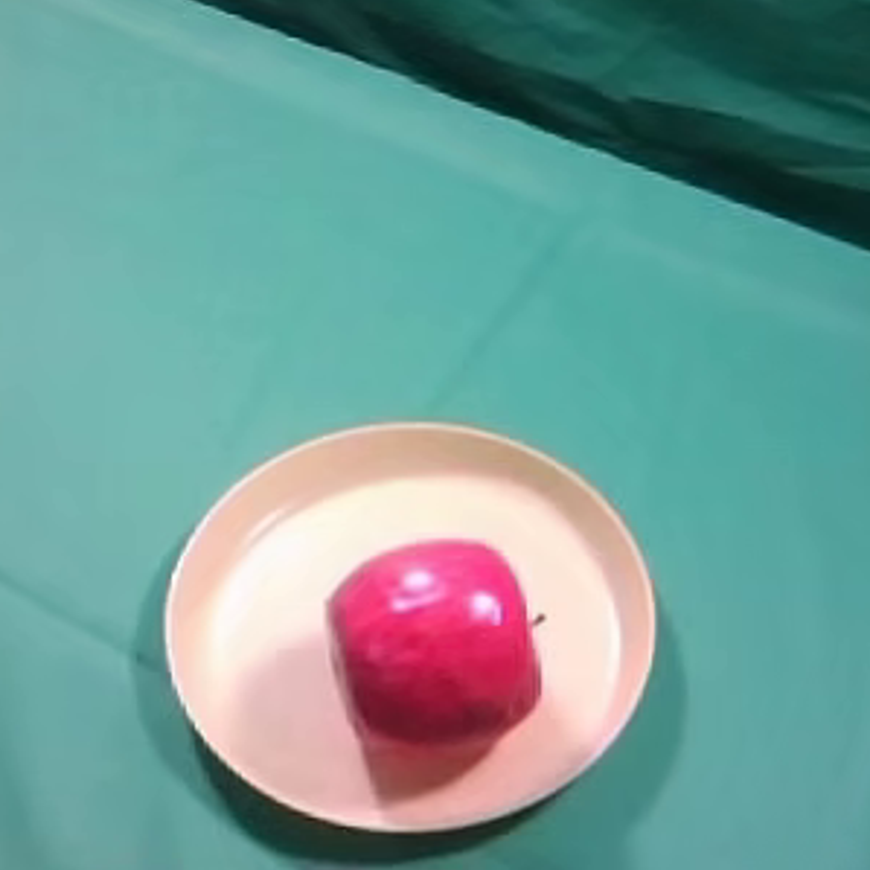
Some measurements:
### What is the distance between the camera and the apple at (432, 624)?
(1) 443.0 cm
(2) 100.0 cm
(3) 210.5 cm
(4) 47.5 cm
(4) 47.5 cm

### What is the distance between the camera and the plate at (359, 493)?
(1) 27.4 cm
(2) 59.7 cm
(2) 59.7 cm

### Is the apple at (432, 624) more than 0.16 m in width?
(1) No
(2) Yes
(1) No

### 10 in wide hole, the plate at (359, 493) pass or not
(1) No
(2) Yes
(2) Yes

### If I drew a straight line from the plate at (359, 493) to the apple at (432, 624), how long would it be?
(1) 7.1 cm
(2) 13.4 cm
(2) 13.4 cm

